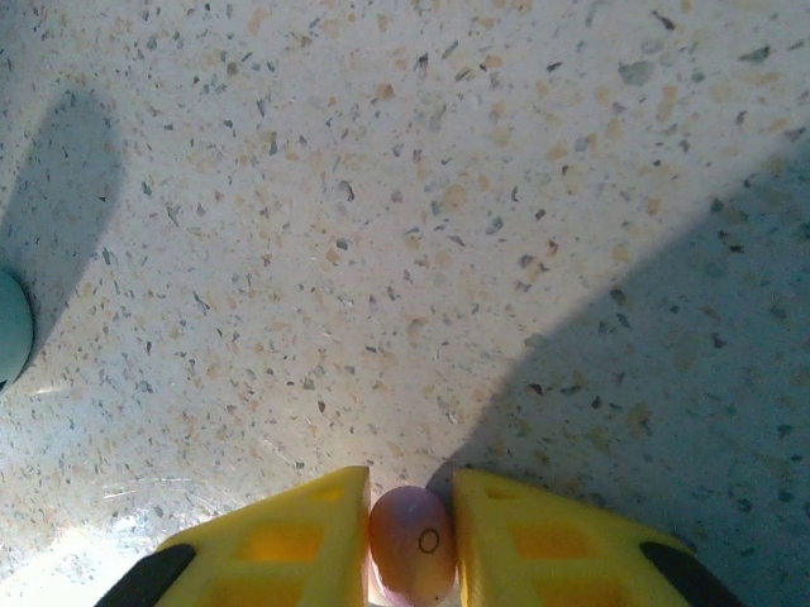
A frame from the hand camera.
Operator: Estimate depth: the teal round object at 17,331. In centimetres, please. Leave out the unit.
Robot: 15.6
